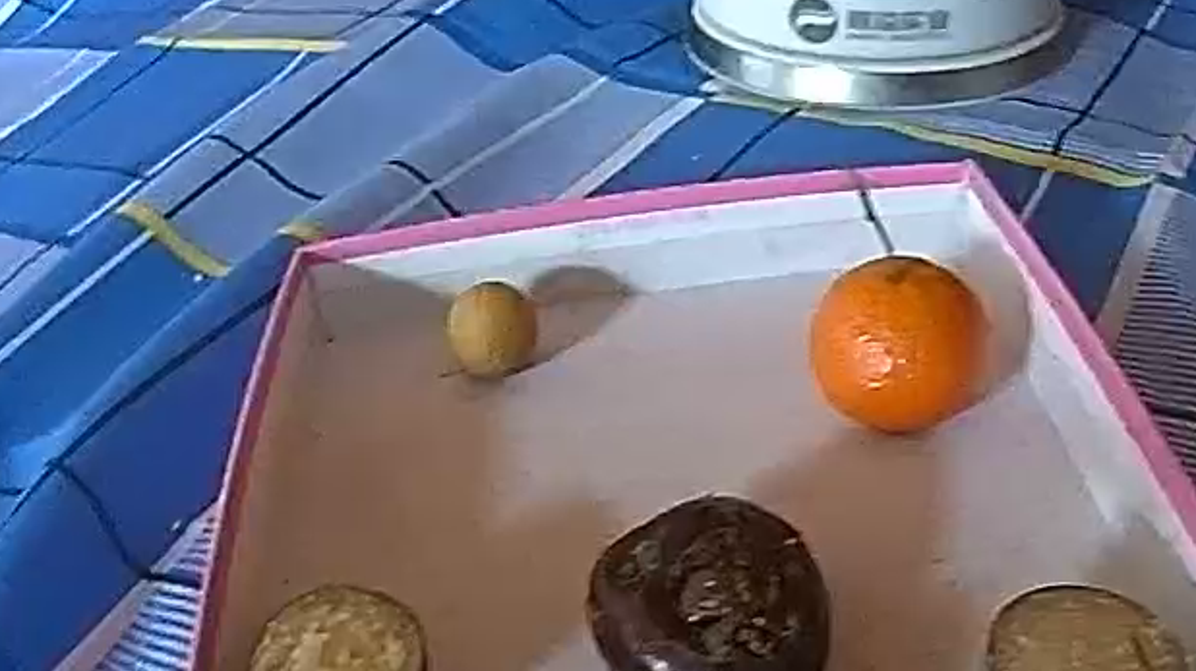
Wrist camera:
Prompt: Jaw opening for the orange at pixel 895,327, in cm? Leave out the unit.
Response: 3.9

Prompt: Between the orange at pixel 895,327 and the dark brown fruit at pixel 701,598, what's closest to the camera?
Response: dark brown fruit

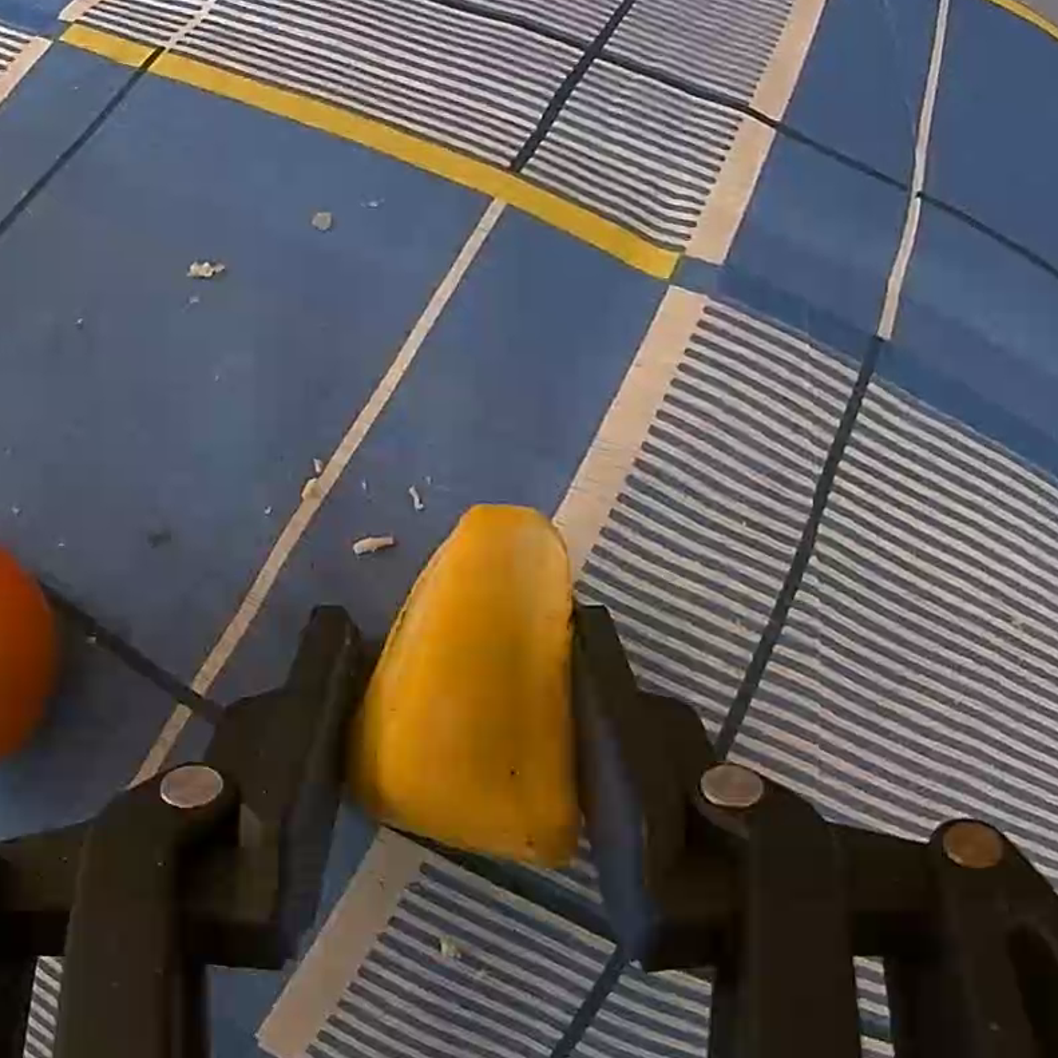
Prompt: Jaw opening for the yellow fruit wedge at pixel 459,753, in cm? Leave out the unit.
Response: 2.5

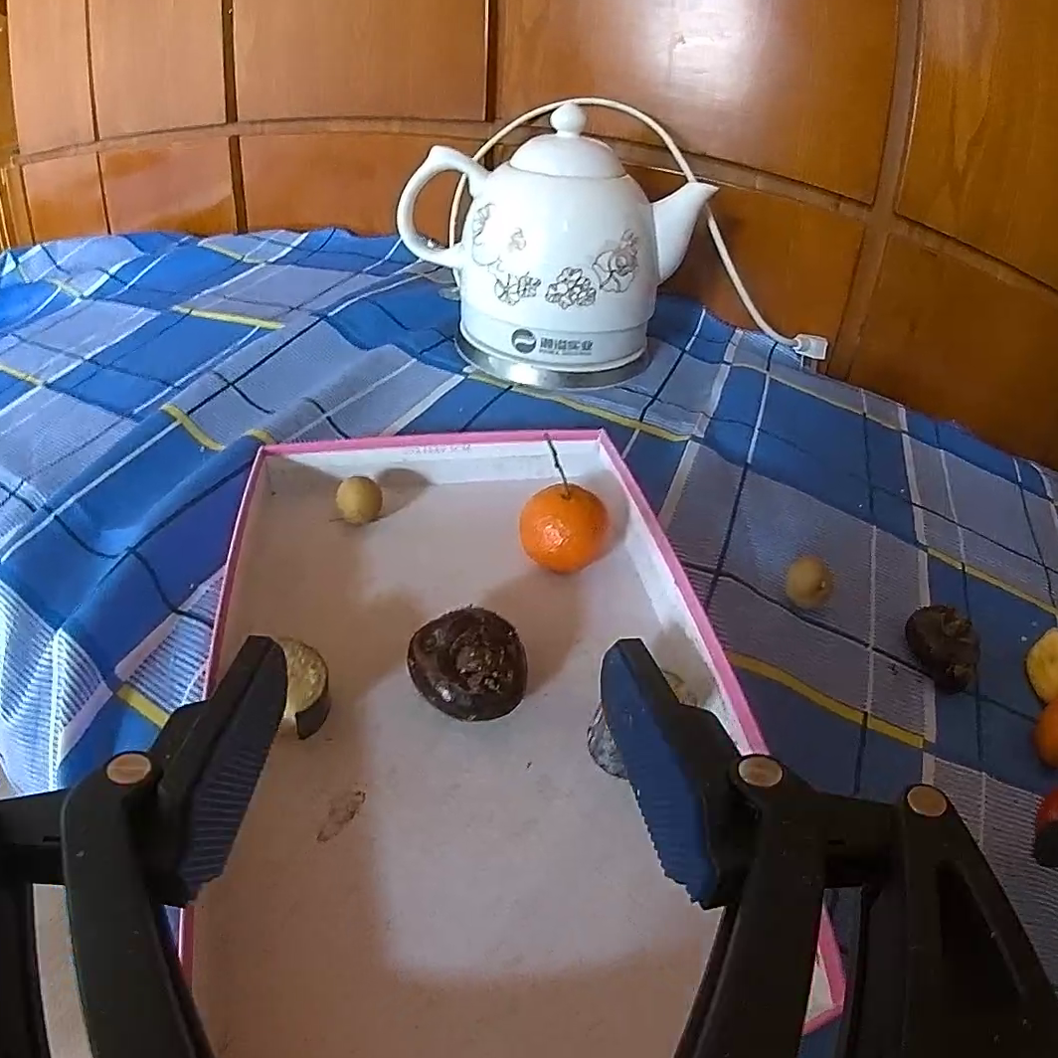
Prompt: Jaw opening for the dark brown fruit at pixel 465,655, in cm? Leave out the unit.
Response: 4.2

